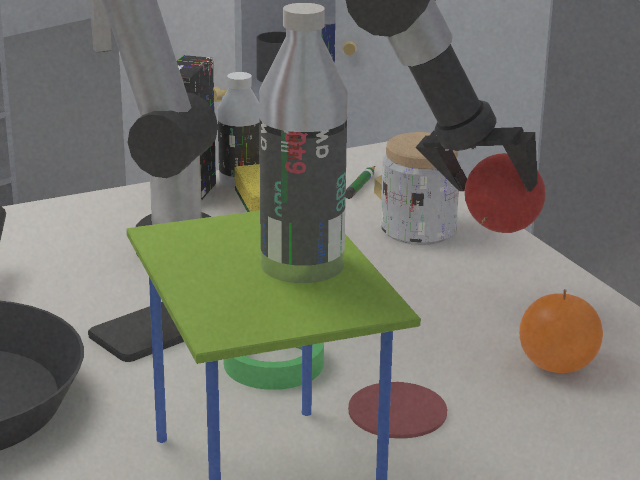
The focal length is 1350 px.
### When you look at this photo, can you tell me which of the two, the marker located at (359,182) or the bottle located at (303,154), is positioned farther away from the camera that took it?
The marker.

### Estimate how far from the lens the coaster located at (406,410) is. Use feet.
4 feet.

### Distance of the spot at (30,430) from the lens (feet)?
4 feet.

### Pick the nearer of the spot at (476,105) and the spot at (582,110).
The spot at (476,105).

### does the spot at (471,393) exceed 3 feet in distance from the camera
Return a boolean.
True

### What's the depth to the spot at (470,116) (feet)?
4 feet.

